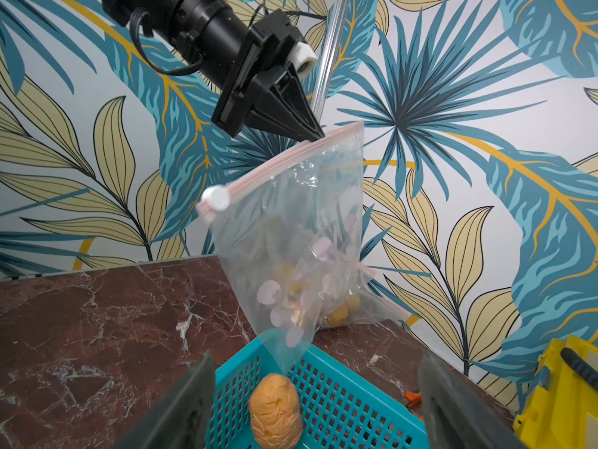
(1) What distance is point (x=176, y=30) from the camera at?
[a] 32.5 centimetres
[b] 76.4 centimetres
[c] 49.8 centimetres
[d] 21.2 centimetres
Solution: d
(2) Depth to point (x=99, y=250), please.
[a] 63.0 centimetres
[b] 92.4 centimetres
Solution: a
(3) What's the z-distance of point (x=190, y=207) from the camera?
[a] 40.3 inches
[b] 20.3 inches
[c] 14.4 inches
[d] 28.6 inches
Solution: d
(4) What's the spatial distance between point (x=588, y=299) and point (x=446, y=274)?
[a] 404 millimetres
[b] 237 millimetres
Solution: b
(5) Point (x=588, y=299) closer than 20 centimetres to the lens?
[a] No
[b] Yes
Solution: a
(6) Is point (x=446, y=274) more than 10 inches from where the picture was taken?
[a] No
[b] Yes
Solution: b
